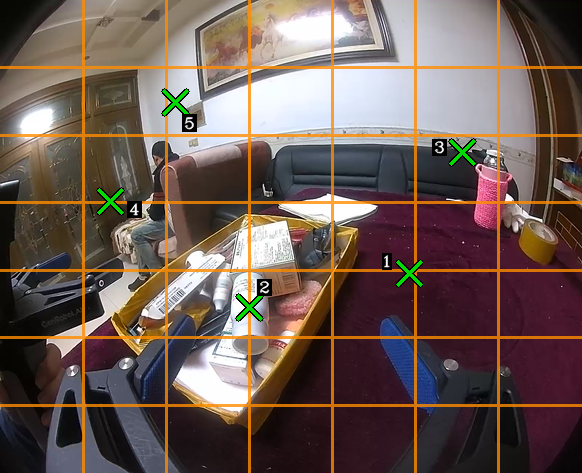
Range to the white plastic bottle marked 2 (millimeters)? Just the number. 180
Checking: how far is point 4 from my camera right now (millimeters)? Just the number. 2231
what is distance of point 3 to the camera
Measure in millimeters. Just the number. 1067
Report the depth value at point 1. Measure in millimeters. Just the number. 293
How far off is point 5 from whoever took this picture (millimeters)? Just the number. 2024
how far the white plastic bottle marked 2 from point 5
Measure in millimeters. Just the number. 2937
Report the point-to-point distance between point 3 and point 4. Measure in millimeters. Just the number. 3742
